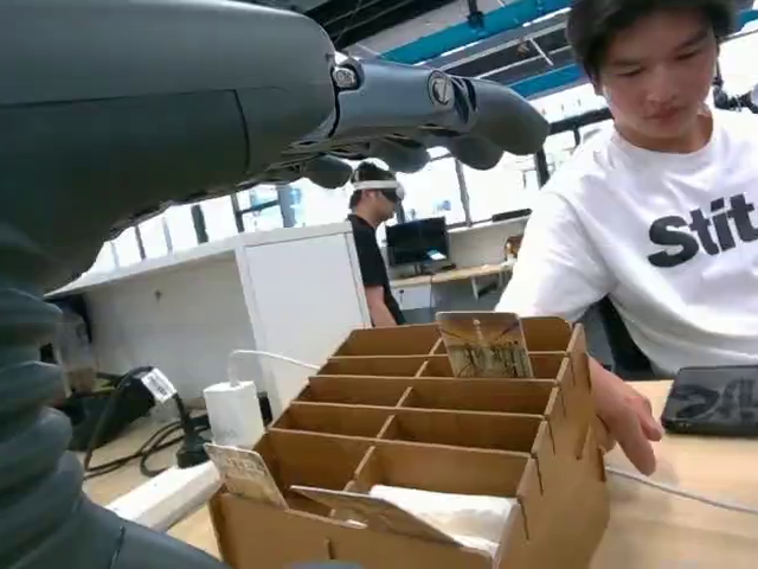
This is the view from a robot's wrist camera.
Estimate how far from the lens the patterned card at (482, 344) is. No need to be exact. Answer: 30 cm
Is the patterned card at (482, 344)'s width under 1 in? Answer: no
